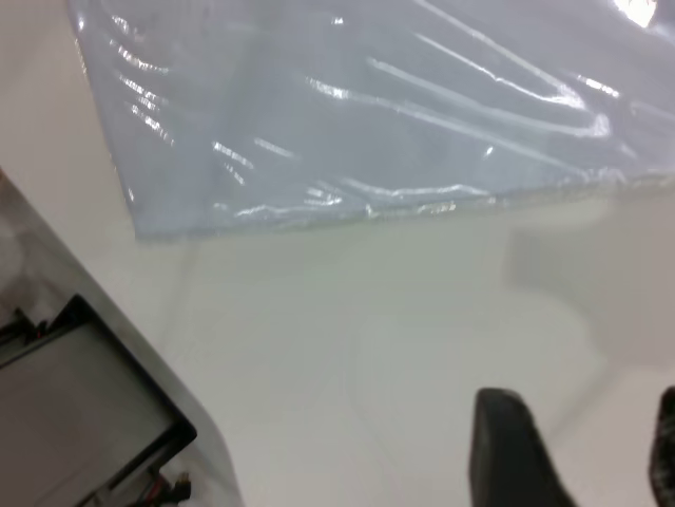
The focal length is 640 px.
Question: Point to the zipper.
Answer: The camera can't see the zipper from here.

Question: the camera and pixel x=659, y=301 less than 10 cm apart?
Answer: No.

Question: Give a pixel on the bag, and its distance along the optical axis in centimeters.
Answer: x=369, y=106, 20.9 cm

